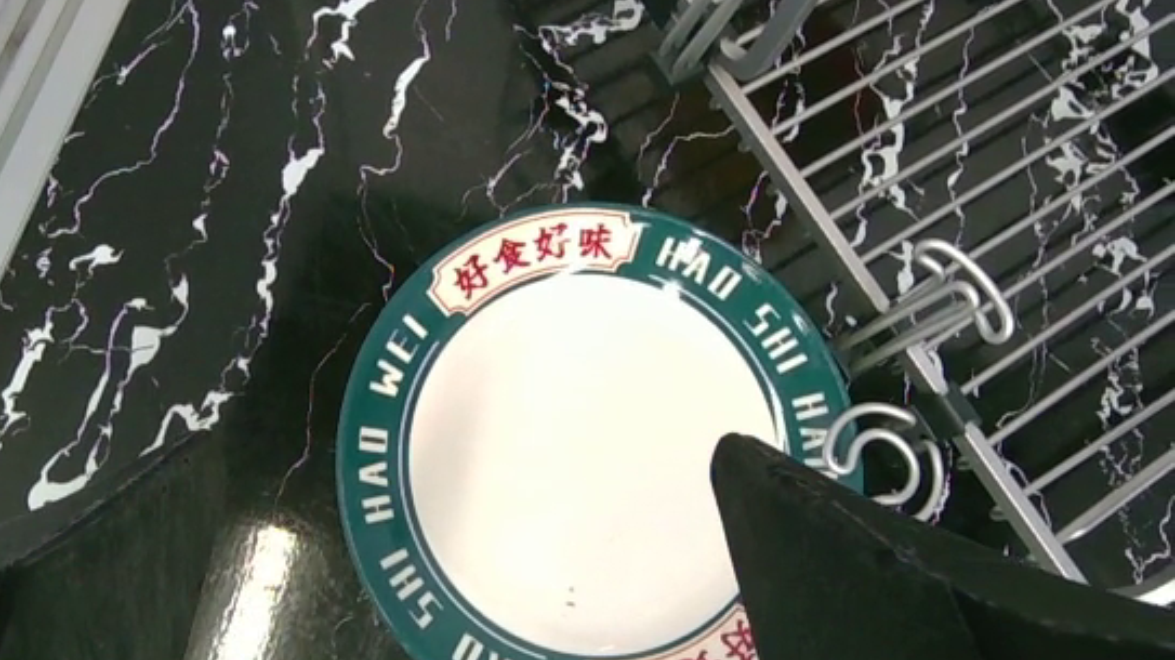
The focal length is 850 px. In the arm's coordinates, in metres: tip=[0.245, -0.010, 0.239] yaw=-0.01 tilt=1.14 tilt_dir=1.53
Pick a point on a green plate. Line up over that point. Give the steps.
Green plate: at (548, 386)
Spot straight below the gripper: (442, 523)
Error right in the image ≈ 0.039 m
Error up in the image ≈ 0.053 m
Image right, in the arm's axes = (cos(yaw), sin(yaw)) = (cos(-0.01), sin(-0.01)) = (1.000, -0.010)
Image up, in the arm's axes = (-sin(yaw), cos(yaw)) = (0.010, 1.000)
Move = error right * image right + error up * image up = 0.039 * (1.000, -0.010) + 0.053 * (0.010, 1.000) = (0.040, 0.053) m
Goal = tip + move = (0.245, -0.010) + (0.040, 0.053) = (0.285, 0.043) m
Length of the move = sqrt(0.040^2 + 0.053^2) = 0.066 m
Lined up before the move (within 0.02 m)? 0.066 >= 0.02, so no
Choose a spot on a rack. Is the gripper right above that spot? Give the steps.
Rack: at (922, 16)
Spot straight below the gripper: (442, 523)
Error right in the image ≈ 0.257 m
Error up in the image ≈ 0.282 m
Image right, in the arm's axes = (cos(yaw), sin(yaw)) = (cos(-0.01), sin(-0.01)) = (1.000, -0.010)
Image up, in the arm's axes = (-sin(yaw), cos(yaw)) = (0.010, 1.000)
Move = error right * image right + error up * image up = 0.257 * (1.000, -0.010) + 0.282 * (0.010, 1.000) = (0.260, 0.279) m
Goal = tip + move = (0.245, -0.010) + (0.260, 0.279) = (0.505, 0.269) m
Length of the move = sqrt(0.260^2 + 0.279^2) = 0.381 m
Lined up (within 0.02 m)? 0.381 >= 0.02, so no
